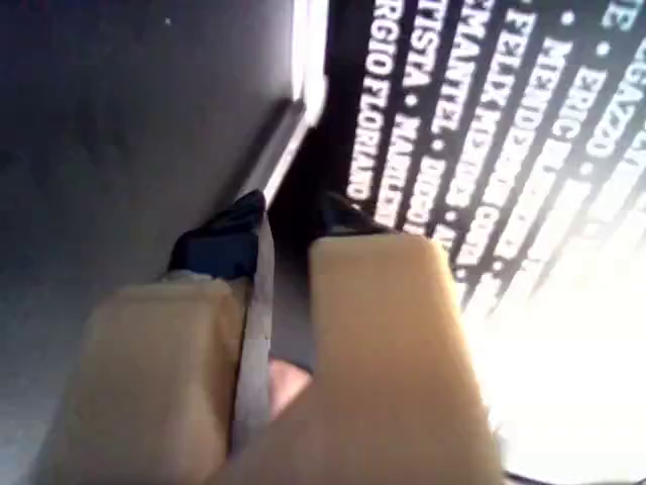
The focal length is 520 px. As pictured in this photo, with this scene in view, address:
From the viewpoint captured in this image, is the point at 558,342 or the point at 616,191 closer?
the point at 616,191

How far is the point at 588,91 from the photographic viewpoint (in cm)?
53.3

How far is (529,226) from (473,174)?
0.110 meters

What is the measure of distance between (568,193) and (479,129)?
0.138 m

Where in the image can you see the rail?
[309,61]

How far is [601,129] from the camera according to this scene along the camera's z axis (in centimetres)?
55.8

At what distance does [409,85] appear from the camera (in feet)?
1.926

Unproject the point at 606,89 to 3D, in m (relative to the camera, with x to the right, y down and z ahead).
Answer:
(0.283, -0.176, 0.526)

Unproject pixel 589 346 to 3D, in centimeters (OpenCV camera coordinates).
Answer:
(41.3, 13.6, 81.7)

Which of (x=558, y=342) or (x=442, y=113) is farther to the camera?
(x=558, y=342)

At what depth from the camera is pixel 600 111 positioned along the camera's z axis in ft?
1.784

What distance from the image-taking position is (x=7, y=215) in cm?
24.1

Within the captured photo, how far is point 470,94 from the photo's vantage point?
574 millimetres

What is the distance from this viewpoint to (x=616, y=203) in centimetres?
61.8

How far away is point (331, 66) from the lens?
1.951 feet

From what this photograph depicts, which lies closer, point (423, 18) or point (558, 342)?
point (423, 18)

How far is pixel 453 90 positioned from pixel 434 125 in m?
0.051

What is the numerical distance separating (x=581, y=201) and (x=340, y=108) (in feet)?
1.040
